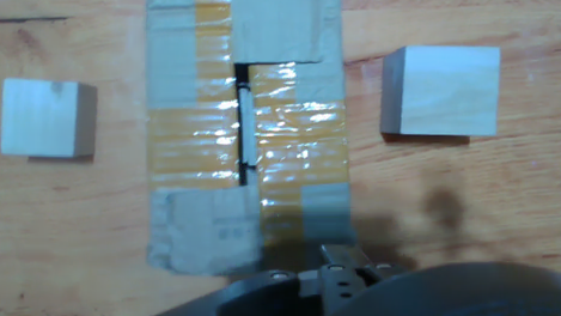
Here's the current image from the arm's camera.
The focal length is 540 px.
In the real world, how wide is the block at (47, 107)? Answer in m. 0.061
